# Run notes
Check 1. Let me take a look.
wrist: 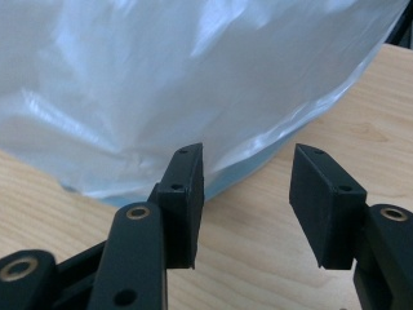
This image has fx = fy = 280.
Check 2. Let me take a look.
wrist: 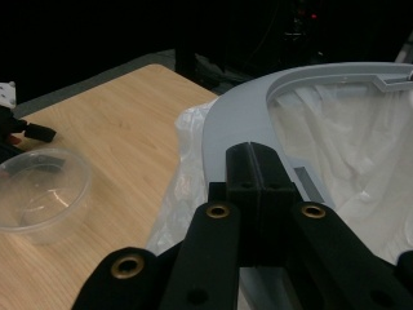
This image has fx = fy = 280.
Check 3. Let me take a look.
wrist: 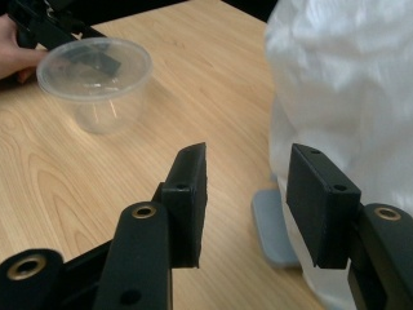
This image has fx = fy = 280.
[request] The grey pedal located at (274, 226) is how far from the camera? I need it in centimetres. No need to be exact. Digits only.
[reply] 23
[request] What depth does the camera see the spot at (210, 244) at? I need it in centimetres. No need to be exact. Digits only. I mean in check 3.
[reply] 25
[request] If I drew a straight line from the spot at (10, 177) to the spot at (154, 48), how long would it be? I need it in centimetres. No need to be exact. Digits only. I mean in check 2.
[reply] 125
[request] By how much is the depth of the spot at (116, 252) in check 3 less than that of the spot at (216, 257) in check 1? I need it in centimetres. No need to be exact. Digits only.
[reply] 16
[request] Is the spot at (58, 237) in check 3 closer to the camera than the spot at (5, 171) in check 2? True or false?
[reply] True
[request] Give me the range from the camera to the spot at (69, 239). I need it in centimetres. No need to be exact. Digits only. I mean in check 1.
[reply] 22
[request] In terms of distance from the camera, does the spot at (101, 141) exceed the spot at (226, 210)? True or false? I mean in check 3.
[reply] True
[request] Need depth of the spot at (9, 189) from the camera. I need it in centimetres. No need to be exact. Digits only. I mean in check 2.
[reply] 36
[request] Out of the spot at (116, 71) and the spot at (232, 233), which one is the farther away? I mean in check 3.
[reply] spot at (116, 71)
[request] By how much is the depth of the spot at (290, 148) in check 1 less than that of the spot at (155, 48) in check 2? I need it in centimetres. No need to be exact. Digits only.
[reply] 119
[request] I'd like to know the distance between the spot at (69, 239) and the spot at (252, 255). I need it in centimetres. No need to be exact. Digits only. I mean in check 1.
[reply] 14
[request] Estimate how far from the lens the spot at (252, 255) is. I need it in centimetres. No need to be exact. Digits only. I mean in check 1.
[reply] 22
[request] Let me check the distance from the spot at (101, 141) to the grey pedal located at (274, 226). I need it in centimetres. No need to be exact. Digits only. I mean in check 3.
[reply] 22
